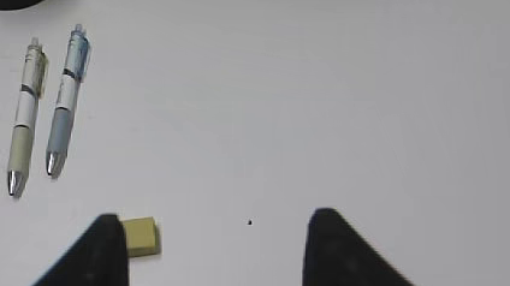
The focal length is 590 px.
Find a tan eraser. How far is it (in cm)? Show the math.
Location: (142, 237)
Endpoints: (139, 219), (144, 255)
Size in the image = sqrt((144 - 139)^2 + (255 - 219)^2) = 36 px
Physical size: about 2.2 cm
Depth = focal length * physical size / size in the image = 590 * 2.2 / 36 = 36.1 cm
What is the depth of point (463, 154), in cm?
40.3
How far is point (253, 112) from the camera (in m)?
0.430
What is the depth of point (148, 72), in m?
0.457
